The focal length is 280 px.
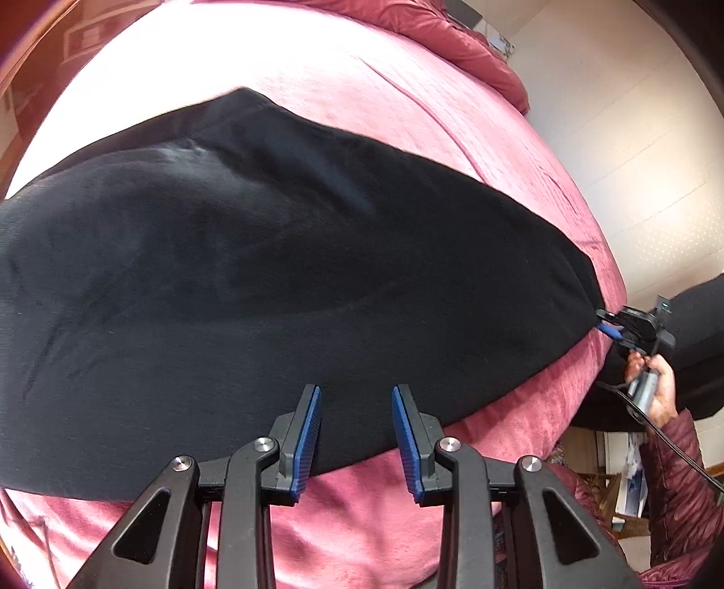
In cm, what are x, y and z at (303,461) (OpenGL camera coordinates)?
(-1.6, -4.5, -7.8)

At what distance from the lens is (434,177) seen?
21.6 cm

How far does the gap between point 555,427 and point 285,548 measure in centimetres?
31.5

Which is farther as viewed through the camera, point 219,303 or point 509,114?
point 509,114

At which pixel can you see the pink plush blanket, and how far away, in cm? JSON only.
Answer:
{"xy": [406, 113], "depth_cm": 29.1}

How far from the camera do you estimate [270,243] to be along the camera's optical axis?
0.148m

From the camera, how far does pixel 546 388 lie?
257 mm

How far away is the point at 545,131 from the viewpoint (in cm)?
140.9

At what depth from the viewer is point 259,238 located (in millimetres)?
146

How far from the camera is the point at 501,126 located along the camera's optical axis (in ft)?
1.738

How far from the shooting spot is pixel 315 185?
17.1cm

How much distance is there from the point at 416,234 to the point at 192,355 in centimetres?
16.9

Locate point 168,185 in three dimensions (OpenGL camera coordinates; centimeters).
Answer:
(-11.1, 7.7, -12.4)

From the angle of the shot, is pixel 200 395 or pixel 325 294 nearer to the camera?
pixel 200 395

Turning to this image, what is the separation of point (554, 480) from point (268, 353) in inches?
5.20

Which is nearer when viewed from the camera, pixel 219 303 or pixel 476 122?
pixel 219 303

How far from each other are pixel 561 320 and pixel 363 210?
0.279 metres

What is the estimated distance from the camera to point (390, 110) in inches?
10.85
